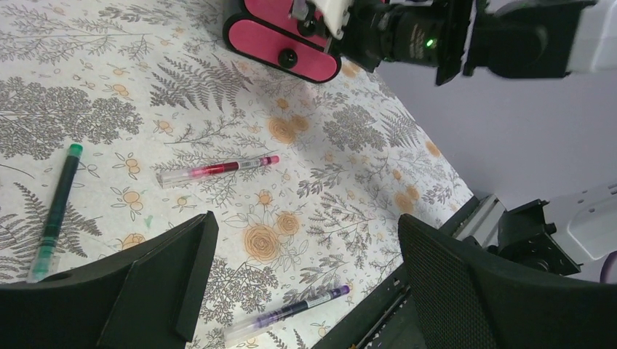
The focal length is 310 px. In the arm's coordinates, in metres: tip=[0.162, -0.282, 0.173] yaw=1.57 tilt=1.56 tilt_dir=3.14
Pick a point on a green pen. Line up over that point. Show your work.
Green pen: pixel (44, 257)
Where the gripper would land: (203, 307)
Gap right in the image: about -0.117 m
Gap up in the image: about 0.012 m
Image right, in the arm's axes = (cos(yaw), sin(yaw)) = (cos(1.57), sin(1.57)) = (0.001, 1.000)
Image up, in the arm's axes = (-sin(yaw), cos(yaw)) = (-1.000, 0.001)
Move = gap right * image right + gap up * image up = -0.117 * (0.001, 1.000) + 0.012 * (-1.000, 0.001) = (-0.012, -0.117) m
New position = tip + move = (0.162, -0.282) + (-0.012, -0.117) = (0.150, -0.399) m
Distance to move = sqrt((-0.012)^2 + (-0.117)^2) = 0.118 m
Lined up to begin with (within 0.02 m)? 0.118 >= 0.02, so no
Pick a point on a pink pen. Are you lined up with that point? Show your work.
Pink pen: pixel (178, 177)
Where the gripper would land: (203, 307)
Gap right in the image: about -0.052 m
Gap up in the image: about 0.112 m
Image right, in the arm's axes = (cos(yaw), sin(yaw)) = (cos(1.57), sin(1.57)) = (0.001, 1.000)
Image up, in the arm's axes = (-sin(yaw), cos(yaw)) = (-1.000, 0.001)
Move = gap right * image right + gap up * image up = -0.052 * (0.001, 1.000) + 0.112 * (-1.000, 0.001) = (-0.112, -0.052) m
New position = tip + move = (0.162, -0.282) + (-0.112, -0.052) = (0.050, -0.334) m
Distance to move = sqrt((-0.112)^2 + (-0.052)^2) = 0.123 m
Lined up (within 0.02 m)? 0.123 >= 0.02, so no
